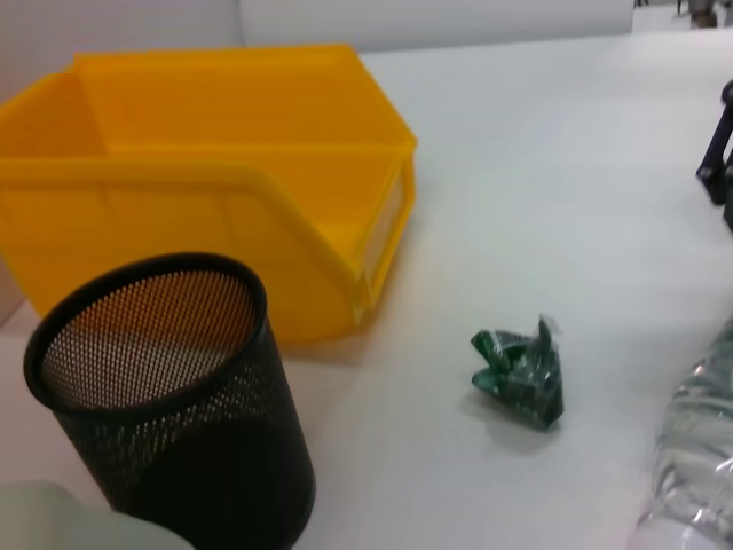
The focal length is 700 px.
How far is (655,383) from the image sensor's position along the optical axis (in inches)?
12.74

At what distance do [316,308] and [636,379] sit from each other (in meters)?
0.155

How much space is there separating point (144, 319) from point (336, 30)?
21.24 inches

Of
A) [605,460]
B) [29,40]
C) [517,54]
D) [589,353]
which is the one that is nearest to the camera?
[605,460]

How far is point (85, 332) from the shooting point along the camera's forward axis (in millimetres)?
264

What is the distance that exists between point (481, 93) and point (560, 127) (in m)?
0.097

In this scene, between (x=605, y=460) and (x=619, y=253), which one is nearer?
(x=605, y=460)

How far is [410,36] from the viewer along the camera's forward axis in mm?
725

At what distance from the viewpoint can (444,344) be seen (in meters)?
0.364

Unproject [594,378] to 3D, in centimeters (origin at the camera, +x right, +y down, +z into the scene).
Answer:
(11.1, 4.8, 33.1)

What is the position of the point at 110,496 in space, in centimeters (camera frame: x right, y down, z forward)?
(-8.7, 7.7, 24.7)

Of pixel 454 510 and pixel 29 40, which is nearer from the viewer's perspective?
pixel 454 510

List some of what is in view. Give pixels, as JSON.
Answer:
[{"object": "pen holder", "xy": [172, 390]}]

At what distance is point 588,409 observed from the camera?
31.7 centimetres

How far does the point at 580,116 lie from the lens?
549 millimetres

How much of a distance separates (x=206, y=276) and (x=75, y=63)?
0.781ft

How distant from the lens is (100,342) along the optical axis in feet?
0.879

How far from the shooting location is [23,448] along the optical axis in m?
0.347
